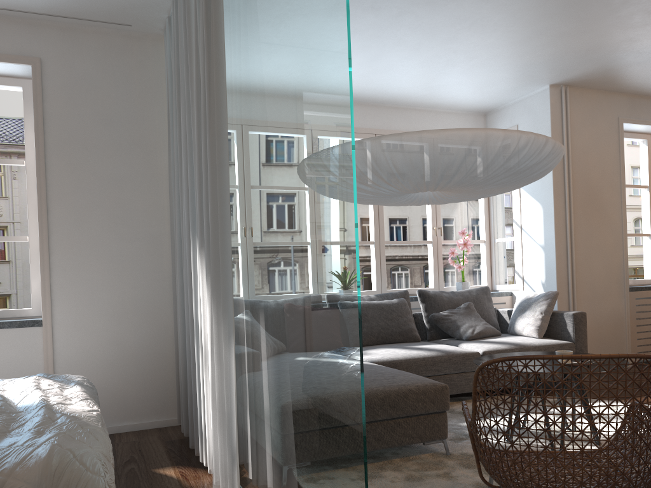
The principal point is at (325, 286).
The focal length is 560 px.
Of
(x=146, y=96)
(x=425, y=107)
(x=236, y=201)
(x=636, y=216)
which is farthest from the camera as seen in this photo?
(x=636, y=216)

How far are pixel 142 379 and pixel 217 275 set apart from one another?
6.23ft

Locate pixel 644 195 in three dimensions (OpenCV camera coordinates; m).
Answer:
(14.52, -4.14, 25.61)

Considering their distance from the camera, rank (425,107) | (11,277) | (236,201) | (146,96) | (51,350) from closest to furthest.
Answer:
(236,201), (51,350), (146,96), (425,107), (11,277)

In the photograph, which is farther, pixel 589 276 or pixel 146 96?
pixel 589 276

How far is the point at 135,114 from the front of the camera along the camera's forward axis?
395 cm

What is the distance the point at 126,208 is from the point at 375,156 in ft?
6.82

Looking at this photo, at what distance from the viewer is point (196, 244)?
2.99 m

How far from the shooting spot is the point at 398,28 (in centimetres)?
405

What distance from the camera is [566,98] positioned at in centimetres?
545

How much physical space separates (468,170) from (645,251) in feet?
86.9

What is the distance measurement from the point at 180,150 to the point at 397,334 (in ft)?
7.76

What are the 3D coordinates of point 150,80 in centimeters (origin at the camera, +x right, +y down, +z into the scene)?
(-124, -146, 399)

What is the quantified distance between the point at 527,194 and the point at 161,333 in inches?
152

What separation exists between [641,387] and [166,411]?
312cm

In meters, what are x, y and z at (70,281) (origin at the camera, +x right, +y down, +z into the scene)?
(-1.71, -0.03, 3.78)

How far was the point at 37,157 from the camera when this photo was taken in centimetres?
370

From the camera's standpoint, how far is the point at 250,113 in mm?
2293

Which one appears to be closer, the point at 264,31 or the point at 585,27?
the point at 264,31

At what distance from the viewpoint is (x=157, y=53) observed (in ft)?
13.2

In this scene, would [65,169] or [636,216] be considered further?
[636,216]

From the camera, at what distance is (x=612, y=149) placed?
18.6 ft

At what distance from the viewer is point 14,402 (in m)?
2.34
